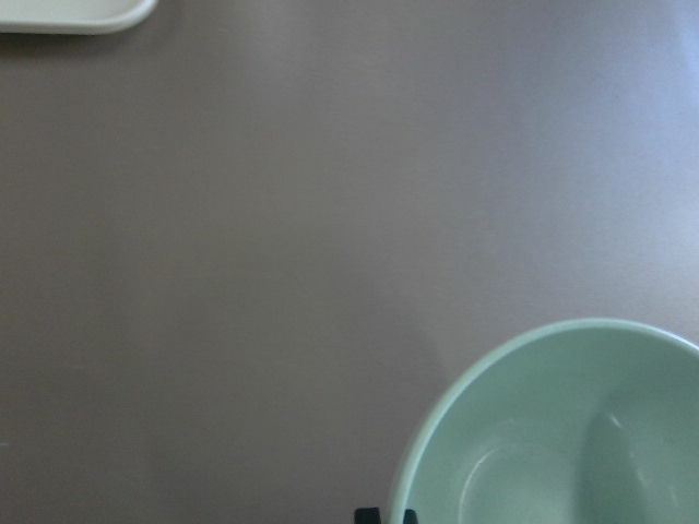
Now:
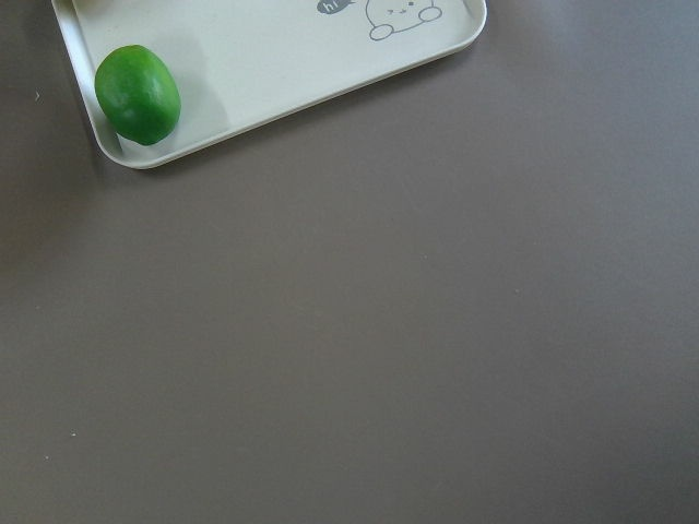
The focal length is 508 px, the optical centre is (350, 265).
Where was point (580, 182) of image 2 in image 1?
[267, 283]
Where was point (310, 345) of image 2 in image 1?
out of view
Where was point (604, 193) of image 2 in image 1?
[297, 308]
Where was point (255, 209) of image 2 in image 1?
out of view
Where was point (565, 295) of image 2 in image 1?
[180, 462]
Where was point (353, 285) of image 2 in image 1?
out of view
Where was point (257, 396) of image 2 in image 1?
out of view
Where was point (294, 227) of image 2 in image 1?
out of view
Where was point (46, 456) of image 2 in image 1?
out of view
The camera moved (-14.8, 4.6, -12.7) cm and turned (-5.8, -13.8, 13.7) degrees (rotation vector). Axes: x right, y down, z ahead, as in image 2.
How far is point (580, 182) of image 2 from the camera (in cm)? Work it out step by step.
Match in image 1: (267, 283)
Lens distortion: small
Corrected for the turn = (267, 283) rotated by (5.8, 13.8, -13.7) degrees = (390, 236)
Parallax in x = 390 - 580 = -190 px
Pixels from centre = 390 - 350 = 40 px
Depth = (focal length * move right - pixels from centre * move ahead) / parallax = (508 * (-14.8) - 40 * (-12.7)) / (-190) = (-7518.4 - (-508)) / (-190) = -7010.4 / (-190) = 36.9 cm
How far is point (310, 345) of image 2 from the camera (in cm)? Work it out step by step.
Match in image 1: out of view, so can't triangulate
Depth ~ 34.7 cm
